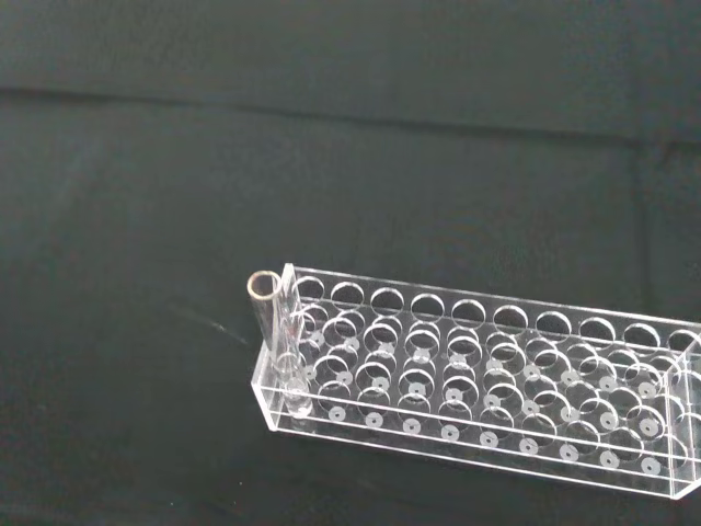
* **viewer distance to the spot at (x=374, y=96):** 59 centimetres
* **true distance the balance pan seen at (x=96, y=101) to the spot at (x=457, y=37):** Balance pan not found
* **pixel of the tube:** (x=275, y=328)
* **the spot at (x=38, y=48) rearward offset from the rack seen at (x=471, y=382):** 24 centimetres
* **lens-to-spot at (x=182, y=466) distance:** 41 centimetres
